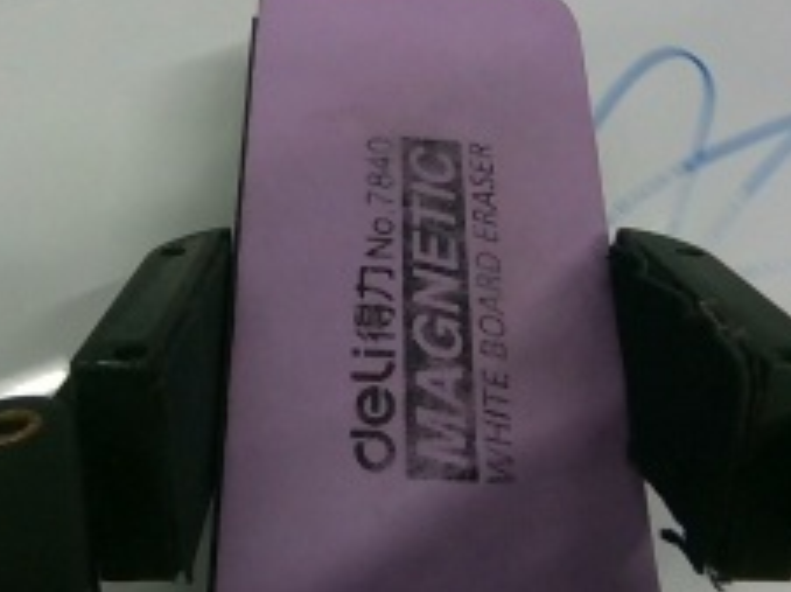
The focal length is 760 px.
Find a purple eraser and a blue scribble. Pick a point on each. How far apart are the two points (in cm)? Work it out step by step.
Purple eraser: pixel (435, 555), depth ≈ 7.7 cm
Blue scribble: pixel (768, 141), depth ≈ 14.8 cm
Gap across the image ≈ 9.1 cm
Depth gap = 14.8 - 7.7 = 7.1 cm
Total distance = √(gap across the image² + depth gap²) = √(9.1² + 7.1²) = 11.5 cm
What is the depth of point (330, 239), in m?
0.09
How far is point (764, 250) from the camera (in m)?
0.14
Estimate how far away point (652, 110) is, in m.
0.15
